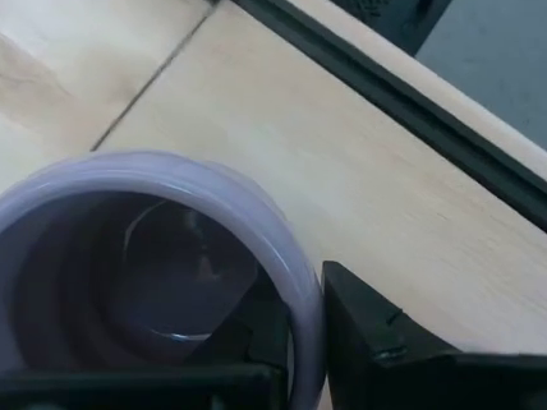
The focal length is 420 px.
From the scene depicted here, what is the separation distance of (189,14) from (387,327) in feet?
0.818

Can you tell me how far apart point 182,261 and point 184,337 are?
0.086 feet

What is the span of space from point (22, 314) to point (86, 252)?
0.028 m

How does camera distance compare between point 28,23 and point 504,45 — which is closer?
point 28,23

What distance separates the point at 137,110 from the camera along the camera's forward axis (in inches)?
8.20

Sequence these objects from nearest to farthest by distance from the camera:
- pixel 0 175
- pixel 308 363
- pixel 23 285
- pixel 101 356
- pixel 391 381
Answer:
pixel 391 381, pixel 308 363, pixel 23 285, pixel 101 356, pixel 0 175

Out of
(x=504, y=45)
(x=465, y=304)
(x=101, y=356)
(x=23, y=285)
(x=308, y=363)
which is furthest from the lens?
(x=504, y=45)

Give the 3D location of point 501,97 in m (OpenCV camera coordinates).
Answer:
(0.614, -0.289, 1.144)

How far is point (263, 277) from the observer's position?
0.094 m

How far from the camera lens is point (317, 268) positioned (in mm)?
201

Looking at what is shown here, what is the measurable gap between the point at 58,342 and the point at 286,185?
0.403 feet

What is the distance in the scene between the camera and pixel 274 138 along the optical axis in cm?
20.8

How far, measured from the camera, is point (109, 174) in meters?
0.083

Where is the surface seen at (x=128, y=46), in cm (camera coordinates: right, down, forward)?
(-9.2, -10.0, 25.9)

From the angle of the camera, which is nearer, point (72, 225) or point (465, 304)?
point (72, 225)

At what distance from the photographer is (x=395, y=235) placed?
0.204 meters

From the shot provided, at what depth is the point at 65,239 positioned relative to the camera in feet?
0.390

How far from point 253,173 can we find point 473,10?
1240mm

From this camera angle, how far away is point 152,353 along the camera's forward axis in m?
0.136

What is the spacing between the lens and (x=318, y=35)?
9.36 inches

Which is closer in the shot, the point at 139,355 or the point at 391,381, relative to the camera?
the point at 391,381

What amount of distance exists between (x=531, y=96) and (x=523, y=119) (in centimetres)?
7.0

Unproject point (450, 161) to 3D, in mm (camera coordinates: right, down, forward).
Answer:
(87, -21, 209)
